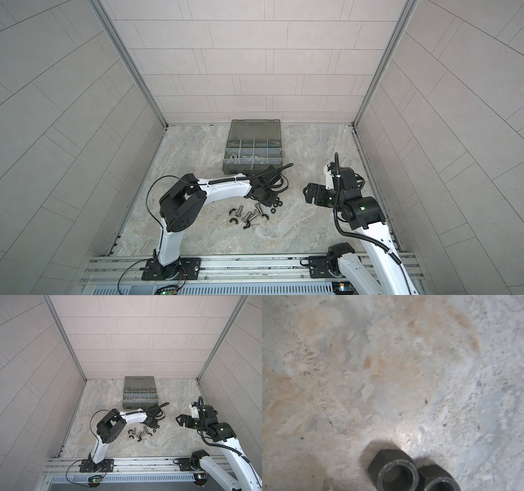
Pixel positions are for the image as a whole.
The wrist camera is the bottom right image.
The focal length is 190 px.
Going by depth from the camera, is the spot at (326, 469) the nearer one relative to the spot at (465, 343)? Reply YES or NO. YES
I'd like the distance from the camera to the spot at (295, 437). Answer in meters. 0.079
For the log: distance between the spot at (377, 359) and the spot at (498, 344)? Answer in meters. 0.064
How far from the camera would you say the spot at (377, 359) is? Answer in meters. 0.093
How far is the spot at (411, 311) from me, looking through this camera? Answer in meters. 0.097
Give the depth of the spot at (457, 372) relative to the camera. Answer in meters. 0.109
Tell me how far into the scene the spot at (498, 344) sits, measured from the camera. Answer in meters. 0.117
